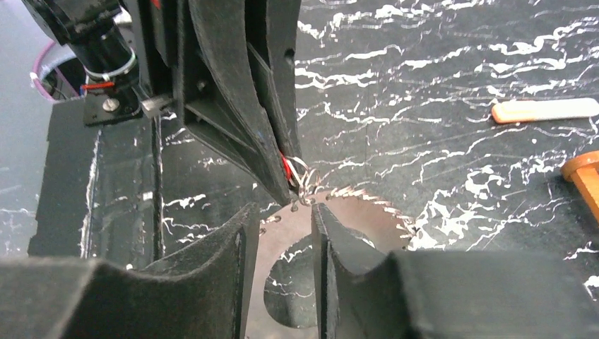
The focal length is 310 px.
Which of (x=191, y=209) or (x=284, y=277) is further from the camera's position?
(x=191, y=209)

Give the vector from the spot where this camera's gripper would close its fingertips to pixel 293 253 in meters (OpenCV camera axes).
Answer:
(0.002, 0.057, 0.135)

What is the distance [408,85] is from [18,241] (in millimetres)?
463

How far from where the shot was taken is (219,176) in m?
0.330

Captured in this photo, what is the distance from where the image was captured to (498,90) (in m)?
0.385

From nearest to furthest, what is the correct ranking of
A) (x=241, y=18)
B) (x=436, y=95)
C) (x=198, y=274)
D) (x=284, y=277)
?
(x=198, y=274)
(x=241, y=18)
(x=284, y=277)
(x=436, y=95)

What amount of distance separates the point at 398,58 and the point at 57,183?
1.451ft

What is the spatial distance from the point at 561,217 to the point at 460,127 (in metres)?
0.132

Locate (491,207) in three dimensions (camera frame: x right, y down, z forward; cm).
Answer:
(19.1, 3.5, 30.2)

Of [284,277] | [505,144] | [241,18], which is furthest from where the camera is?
[505,144]

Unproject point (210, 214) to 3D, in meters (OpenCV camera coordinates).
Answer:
(-0.090, 0.042, 0.307)

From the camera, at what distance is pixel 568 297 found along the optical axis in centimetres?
3.1

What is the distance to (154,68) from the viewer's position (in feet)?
0.514

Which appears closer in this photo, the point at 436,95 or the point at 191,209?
the point at 191,209

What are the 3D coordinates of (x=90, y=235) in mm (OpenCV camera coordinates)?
(-207, 62, 300)

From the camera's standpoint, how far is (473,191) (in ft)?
1.022

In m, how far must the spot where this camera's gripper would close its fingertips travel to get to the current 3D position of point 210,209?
0.182

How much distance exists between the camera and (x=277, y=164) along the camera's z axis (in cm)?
16.4

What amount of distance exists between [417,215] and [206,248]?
25.6 cm

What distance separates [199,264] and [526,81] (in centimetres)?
46.9

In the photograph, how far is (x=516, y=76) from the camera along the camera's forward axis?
395 millimetres

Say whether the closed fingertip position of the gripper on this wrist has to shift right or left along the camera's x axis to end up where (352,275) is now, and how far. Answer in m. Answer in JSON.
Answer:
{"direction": "right", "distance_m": 0.018}

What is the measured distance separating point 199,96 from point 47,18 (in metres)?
0.279

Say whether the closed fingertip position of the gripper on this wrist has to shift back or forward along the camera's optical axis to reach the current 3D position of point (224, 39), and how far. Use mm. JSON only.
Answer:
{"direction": "back", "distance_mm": 27}

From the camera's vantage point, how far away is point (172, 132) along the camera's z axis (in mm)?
364

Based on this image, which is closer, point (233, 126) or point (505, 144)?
point (233, 126)

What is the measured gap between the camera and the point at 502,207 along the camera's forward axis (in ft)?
0.990
